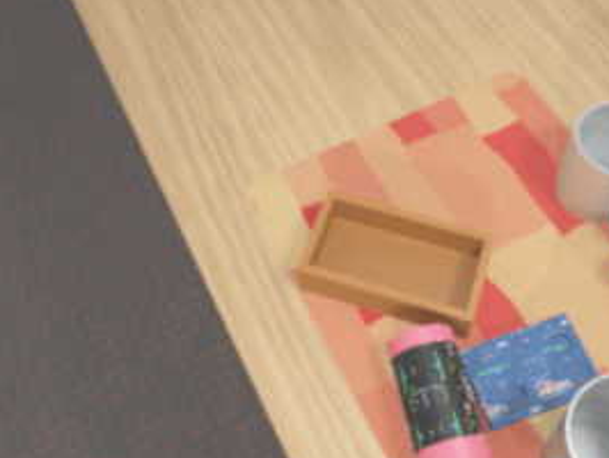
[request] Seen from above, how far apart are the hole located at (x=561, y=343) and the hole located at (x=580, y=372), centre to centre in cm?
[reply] 3.1 centimeters
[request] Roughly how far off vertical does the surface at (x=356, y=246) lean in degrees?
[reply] 90 degrees
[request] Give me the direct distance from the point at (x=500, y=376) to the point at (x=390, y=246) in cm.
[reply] 16.9 centimeters
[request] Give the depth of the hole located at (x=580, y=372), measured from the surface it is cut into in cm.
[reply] 0.3 centimeters
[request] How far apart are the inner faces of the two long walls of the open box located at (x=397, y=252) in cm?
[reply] 7.8 centimeters
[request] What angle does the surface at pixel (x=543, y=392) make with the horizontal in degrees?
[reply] 1 degree
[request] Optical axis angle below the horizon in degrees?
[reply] 61 degrees
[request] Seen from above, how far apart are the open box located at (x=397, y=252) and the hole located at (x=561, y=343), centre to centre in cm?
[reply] 17.4 centimeters
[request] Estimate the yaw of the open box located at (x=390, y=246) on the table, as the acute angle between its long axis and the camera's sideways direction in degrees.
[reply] 20 degrees
